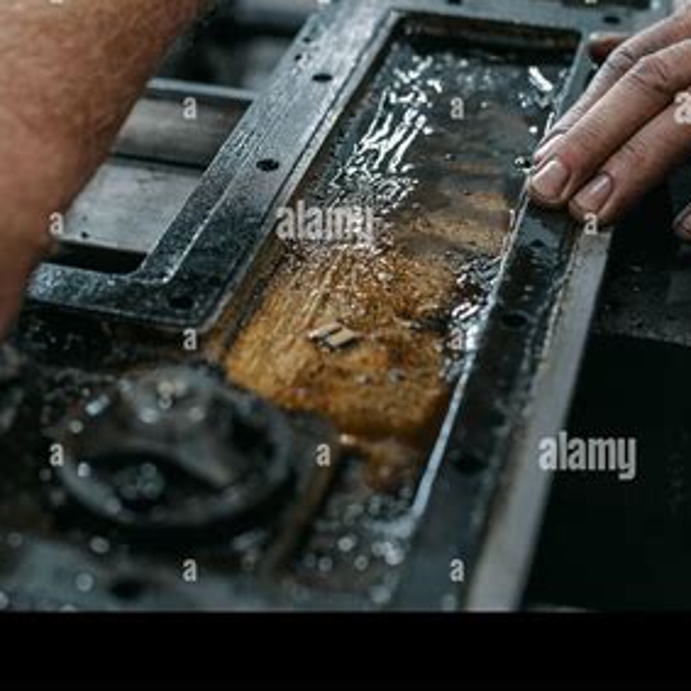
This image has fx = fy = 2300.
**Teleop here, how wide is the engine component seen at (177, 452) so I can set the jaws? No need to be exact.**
8 centimetres

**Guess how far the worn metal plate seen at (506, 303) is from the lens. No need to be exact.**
97 centimetres

